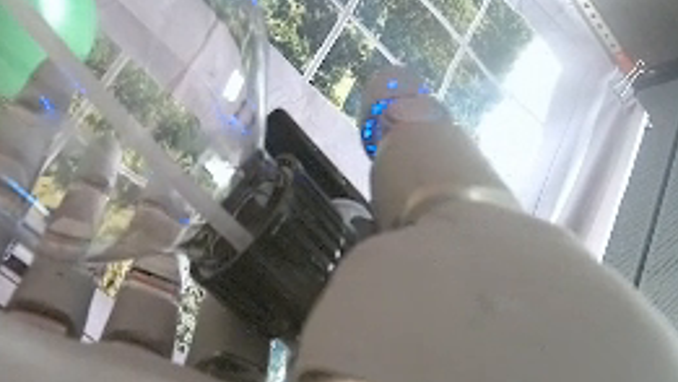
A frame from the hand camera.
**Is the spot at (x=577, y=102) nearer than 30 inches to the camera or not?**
no

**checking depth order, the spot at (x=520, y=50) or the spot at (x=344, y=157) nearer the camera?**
the spot at (x=344, y=157)

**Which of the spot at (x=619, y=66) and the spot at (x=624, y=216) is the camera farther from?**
the spot at (x=624, y=216)

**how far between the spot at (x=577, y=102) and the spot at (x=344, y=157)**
around 21.0 inches

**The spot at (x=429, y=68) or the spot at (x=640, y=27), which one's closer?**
the spot at (x=429, y=68)

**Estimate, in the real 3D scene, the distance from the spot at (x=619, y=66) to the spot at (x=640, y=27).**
around 48.2 inches

